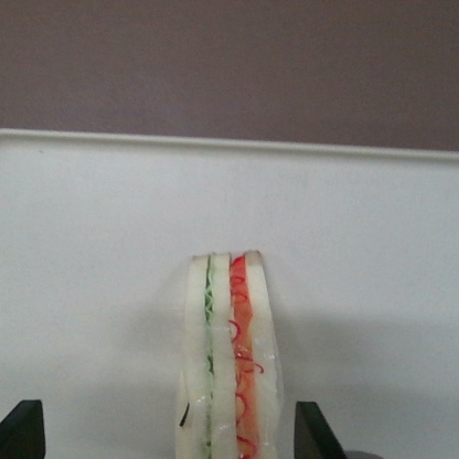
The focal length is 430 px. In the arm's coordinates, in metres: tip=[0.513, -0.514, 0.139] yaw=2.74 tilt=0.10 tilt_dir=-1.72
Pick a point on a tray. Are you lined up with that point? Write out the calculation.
Tray: at (71, 275)
Where the gripper would land: (184, 361)
Offset right in the image ≈ -0.081 m
Offset up in the image ≈ 0.040 m
Image right, in the arm's axes = (cos(yaw), sin(yaw)) = (cos(2.74), sin(2.74)) = (-0.920, 0.391)
Image up, in the arm's axes = (-sin(yaw), cos(yaw)) = (-0.391, -0.920)
Move = offset right * image right + offset up * image up = -0.081 * (-0.920, 0.391) + 0.040 * (-0.391, -0.920) = (0.059, -0.068) m
Goal = tip + move = (0.513, -0.514) + (0.059, -0.068) = (0.572, -0.582) m
Length of the move = sqrt(0.059^2 + (-0.068)^2) = 0.090 m
Lined up (within 0.02 m)? 0.090 >= 0.02, so no
